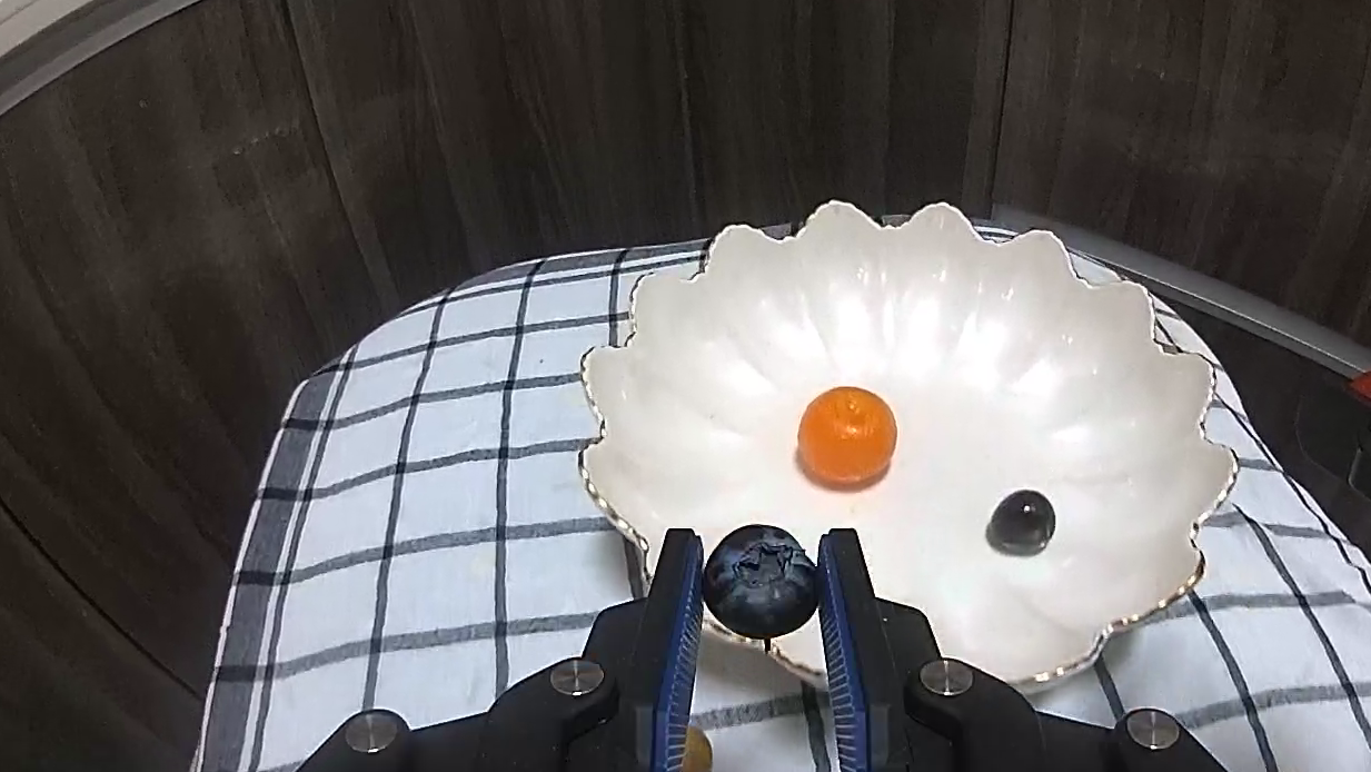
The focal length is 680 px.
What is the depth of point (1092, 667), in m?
0.239
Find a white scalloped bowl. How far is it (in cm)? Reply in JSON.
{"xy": [1017, 374], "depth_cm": 36.0}
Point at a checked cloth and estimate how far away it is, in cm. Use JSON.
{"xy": [430, 550], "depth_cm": 29.4}
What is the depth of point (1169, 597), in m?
0.189
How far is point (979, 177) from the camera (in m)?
0.630
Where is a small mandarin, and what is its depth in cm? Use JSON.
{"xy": [844, 428], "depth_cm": 29.9}
